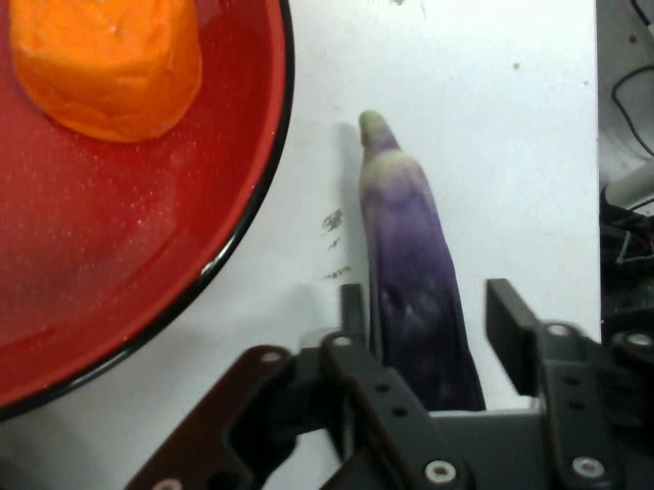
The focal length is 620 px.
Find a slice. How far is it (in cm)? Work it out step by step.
Pixel: (109, 66)
Edges: (15, 70), (201, 70)
Size in the image = 201 - 15 = 186 px
True size: about 6.1 cm
Distance = focal length * true size / size in the image = 620 * 6.1 / 186 = 20.3 cm
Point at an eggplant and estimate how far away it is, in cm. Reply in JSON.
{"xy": [416, 313], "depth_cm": 19.1}
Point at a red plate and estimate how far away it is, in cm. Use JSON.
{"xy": [117, 232], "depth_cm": 21.8}
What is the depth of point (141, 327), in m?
0.18
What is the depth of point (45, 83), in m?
0.20
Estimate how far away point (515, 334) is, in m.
0.16
